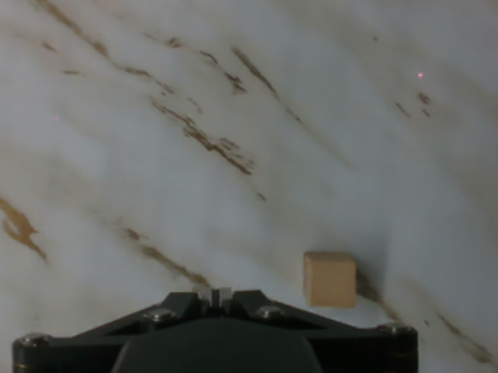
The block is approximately thirty-two millimetres in width.
